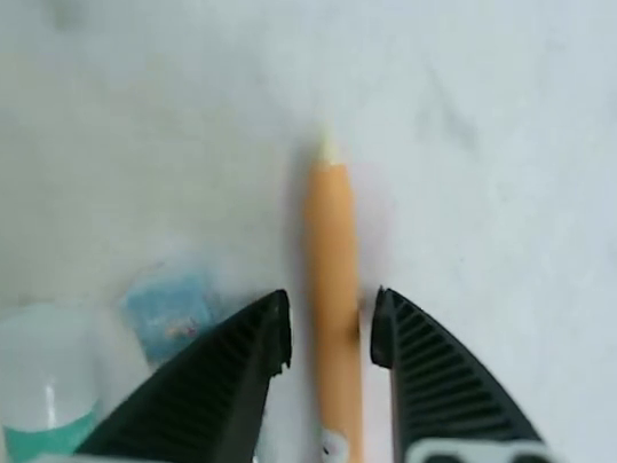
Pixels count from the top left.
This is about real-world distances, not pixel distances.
What's the straight distance from point <37, 408> over to point <310, 370>? Approximately 72 millimetres.
With point <64, 50> as zero, what's the depth of point <310, 370>? Approximately 25 millimetres.
What's the camera depth reading for point <204, 273>? Approximately 135 millimetres.
Find the depth of point <310, 263>. Approximately 134 millimetres.
